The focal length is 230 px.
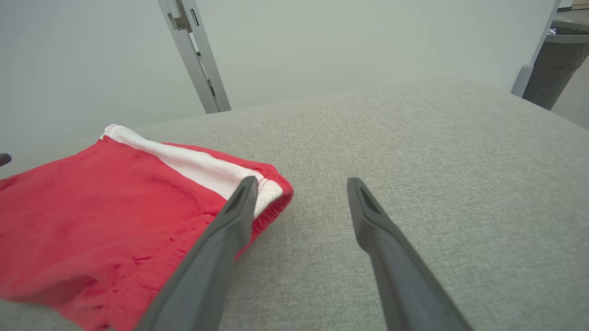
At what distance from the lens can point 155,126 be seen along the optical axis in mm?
362

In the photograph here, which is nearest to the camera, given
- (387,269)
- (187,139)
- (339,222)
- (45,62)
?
(387,269)

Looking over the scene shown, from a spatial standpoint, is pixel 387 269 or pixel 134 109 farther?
pixel 134 109

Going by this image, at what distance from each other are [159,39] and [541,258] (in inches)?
28.88

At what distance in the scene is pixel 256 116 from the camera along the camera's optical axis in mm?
333

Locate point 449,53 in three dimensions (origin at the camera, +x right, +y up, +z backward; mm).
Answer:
(448, 321, -641)

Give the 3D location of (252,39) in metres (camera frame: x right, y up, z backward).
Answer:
(-0.104, 0.314, -0.567)

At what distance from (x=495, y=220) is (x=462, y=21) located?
68.1 cm

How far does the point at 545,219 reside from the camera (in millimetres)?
153

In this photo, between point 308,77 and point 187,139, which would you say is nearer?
point 187,139

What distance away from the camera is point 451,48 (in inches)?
24.93

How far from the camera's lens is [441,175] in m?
0.20

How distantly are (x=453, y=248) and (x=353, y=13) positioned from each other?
0.59 metres

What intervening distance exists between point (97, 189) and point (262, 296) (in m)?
0.20

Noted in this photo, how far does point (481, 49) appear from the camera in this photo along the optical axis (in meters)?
0.64

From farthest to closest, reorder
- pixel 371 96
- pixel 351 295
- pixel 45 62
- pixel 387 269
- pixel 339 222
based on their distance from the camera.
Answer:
pixel 45 62, pixel 371 96, pixel 339 222, pixel 351 295, pixel 387 269

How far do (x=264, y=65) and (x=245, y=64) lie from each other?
0.05 m

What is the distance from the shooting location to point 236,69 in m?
0.61

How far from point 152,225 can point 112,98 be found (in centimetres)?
63.5

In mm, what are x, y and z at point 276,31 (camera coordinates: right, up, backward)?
(-45, 332, -563)

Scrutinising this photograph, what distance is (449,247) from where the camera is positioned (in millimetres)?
149

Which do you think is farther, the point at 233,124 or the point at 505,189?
the point at 233,124

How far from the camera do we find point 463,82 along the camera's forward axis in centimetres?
34.5
